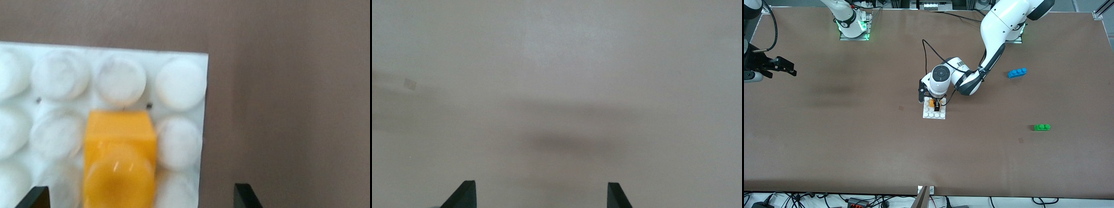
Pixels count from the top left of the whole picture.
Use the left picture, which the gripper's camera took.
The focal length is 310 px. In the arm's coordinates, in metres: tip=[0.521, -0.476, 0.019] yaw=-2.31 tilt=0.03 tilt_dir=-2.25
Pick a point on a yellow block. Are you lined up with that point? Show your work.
Yellow block: at (116, 182)
Spot straight below the gripper: (143, 191)
Error right in the image ≈ -0.008 m
Error up in the image ≈ 0.025 m
Image right, in the arm's axes = (cos(yaw), sin(yaw)) = (cos(-2.31), sin(-2.31)) = (-0.674, -0.739)
Image up, in the arm's axes = (-sin(yaw), cos(yaw)) = (0.739, -0.674)
Move = error right * image right + error up * image up = -0.008 * (-0.674, -0.739) + 0.025 * (0.739, -0.674) = (0.024, -0.011) m
New position = tip + move = (0.521, -0.476) + (0.024, -0.011) = (0.545, -0.487) m
Distance to move = sqrt(0.024^2 + (-0.011)^2) = 0.026 m
Lined up (within 0.02 m)? 0.026 >= 0.02, so no
